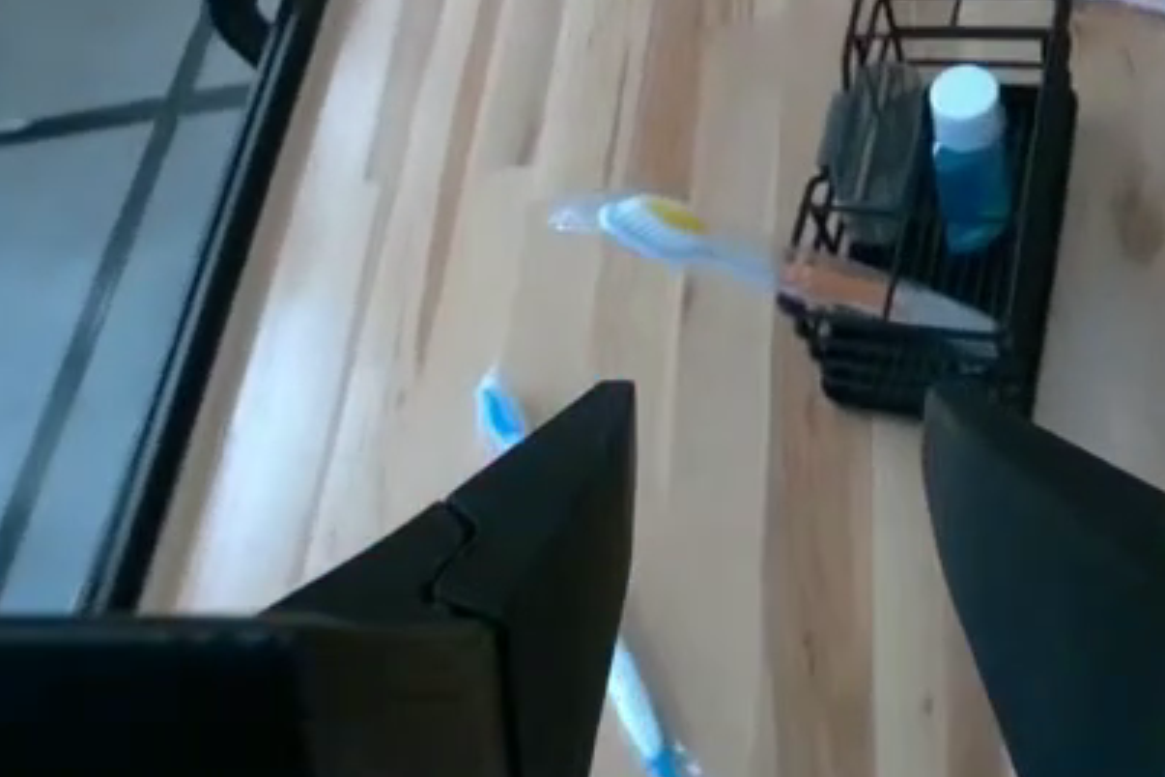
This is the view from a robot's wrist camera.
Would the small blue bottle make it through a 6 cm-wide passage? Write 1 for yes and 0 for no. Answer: 1
